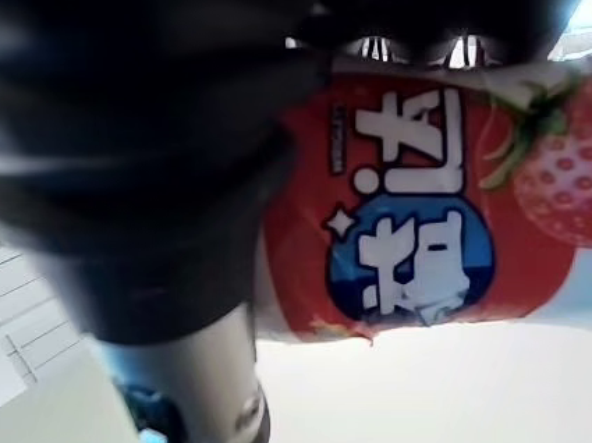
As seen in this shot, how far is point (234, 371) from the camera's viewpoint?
3.12 inches

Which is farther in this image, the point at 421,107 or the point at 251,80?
the point at 421,107

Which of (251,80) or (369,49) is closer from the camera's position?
(251,80)

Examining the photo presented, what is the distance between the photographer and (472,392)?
3.089 feet

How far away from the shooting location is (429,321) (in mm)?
80

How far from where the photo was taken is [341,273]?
0.08 metres

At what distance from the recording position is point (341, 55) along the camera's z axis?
0.09m

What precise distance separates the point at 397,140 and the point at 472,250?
0.03m

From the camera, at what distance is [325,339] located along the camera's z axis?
0.09 meters

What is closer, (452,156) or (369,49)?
(452,156)

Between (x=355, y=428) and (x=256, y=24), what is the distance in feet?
3.44

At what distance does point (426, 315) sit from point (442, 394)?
3.356 ft

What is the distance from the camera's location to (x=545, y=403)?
86.7cm

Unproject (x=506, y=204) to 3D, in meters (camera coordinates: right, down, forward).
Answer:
(0.039, -0.003, 0.075)

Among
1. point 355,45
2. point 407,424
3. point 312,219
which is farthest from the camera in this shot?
point 407,424

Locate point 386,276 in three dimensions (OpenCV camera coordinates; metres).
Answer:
(0.017, 0.010, 0.077)

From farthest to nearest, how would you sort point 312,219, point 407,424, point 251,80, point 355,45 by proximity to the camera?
point 407,424 > point 355,45 > point 312,219 > point 251,80

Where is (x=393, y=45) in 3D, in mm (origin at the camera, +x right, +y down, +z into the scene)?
(22, -38, 92)

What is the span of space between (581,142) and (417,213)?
0.03m

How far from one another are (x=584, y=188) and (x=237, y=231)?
6.3 cm

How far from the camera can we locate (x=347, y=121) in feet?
0.26

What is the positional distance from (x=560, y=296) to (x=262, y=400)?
2.60 inches

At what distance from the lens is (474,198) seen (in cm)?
7.6
